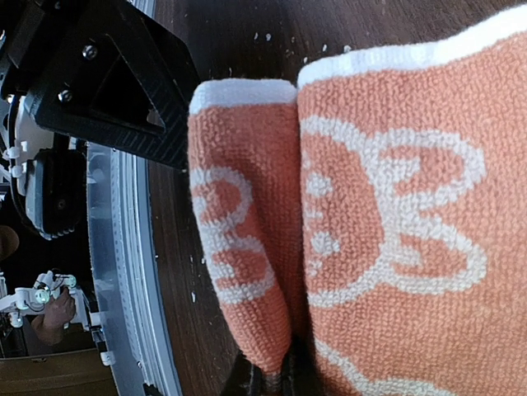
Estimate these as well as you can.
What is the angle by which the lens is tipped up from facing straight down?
48°.
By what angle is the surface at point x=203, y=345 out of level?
0°.
